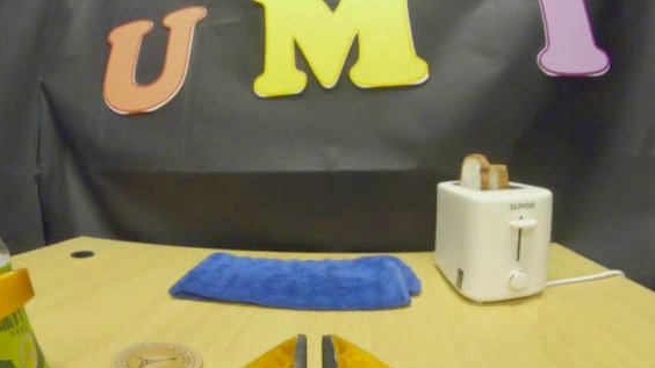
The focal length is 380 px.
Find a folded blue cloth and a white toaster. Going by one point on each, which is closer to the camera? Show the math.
Folded blue cloth: at (294, 282), depth ≈ 58.0 cm
White toaster: at (492, 242), depth ≈ 45.7 cm
Comparison: 45.7 < 58.0
Closer: white toaster
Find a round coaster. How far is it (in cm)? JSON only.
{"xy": [156, 363], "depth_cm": 33.9}
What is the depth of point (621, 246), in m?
0.593
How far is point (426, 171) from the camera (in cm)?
70.8
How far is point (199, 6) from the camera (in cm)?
80.2
